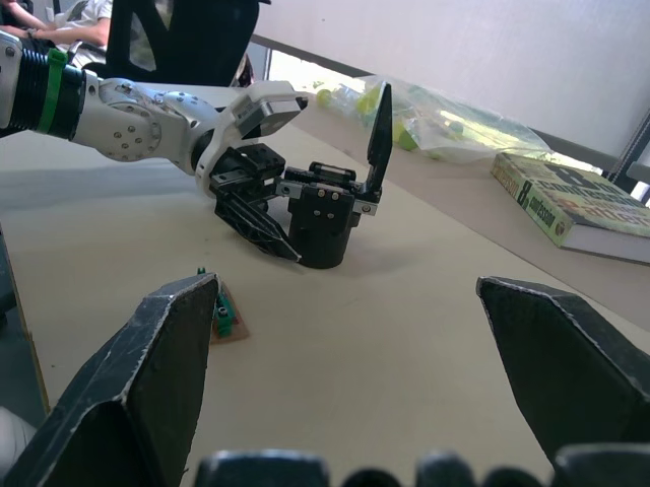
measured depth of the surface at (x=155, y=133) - 0.32 m
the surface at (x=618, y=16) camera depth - 0.81 m
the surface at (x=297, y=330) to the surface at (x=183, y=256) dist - 0.10 m
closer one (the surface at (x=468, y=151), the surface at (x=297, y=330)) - The surface at (x=297, y=330)
